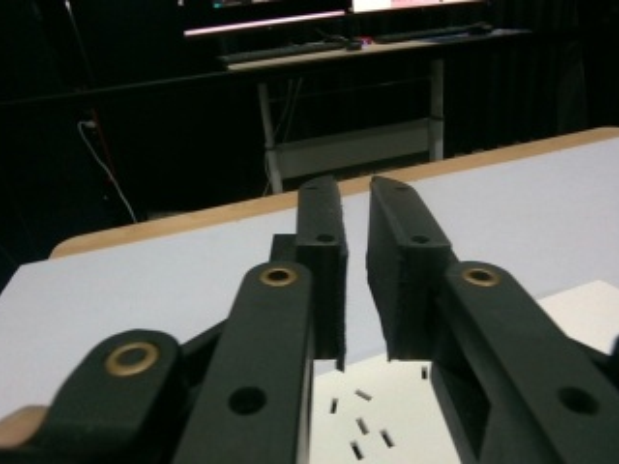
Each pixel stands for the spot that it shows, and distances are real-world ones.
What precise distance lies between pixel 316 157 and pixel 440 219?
1579mm

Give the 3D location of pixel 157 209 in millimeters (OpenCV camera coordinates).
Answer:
(-772, -113, 2165)

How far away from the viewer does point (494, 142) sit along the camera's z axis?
2325 millimetres

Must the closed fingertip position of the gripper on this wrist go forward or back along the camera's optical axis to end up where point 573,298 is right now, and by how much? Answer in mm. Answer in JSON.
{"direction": "forward", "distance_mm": 115}

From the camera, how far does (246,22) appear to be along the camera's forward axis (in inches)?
62.13

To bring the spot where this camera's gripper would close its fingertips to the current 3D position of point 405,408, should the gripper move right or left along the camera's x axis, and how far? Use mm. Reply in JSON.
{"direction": "right", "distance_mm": 27}

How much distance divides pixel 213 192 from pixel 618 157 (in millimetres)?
1872

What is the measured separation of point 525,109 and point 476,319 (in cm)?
257.6

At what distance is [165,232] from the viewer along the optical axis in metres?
0.489

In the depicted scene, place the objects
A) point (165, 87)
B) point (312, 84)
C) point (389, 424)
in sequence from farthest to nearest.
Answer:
1. point (312, 84)
2. point (165, 87)
3. point (389, 424)

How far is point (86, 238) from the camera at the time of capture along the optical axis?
501 mm

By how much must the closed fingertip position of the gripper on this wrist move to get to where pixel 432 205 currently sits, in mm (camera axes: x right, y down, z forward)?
(108, -28, 301)

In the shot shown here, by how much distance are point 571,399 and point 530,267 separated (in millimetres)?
279

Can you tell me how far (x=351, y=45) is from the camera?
1406 millimetres

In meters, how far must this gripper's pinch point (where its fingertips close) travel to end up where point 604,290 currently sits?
0.195

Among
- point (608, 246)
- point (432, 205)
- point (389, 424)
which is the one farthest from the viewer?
point (432, 205)

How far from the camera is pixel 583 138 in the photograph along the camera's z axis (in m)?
0.596

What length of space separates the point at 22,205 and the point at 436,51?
1303 mm

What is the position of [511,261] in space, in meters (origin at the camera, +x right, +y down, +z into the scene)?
(0.152, 0.023, 0.309)

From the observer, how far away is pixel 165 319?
0.299m

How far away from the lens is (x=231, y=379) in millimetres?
54

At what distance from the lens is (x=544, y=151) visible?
0.565m

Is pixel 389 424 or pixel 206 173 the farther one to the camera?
pixel 206 173

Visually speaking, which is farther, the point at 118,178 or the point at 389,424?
the point at 118,178

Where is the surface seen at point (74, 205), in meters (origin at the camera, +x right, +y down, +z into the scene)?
(-0.788, -0.087, 1.429)

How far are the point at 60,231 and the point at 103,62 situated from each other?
89.6 cm

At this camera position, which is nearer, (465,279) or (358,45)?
(465,279)
